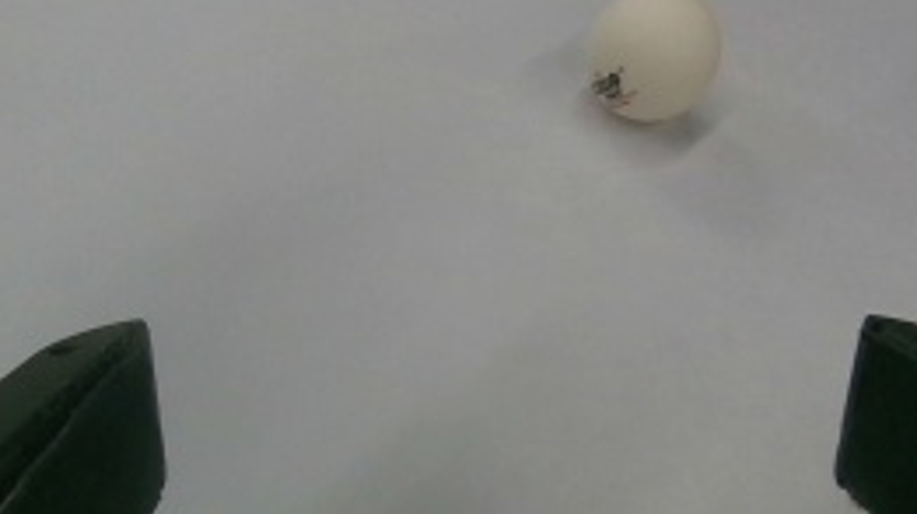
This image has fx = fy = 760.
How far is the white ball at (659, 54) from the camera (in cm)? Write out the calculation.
Actual size ≈ 3.7 cm
Edge pixels: (589, 54), (719, 54)
Size in pixels = 719 − 589 = 130 px
Depth = focal length × actual size ÷ size in pixels = 760 × 3.7 ÷ 130 = 21.6 cm
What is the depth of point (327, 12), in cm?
26.4
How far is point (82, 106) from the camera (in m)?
0.224
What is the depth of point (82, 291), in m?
0.186
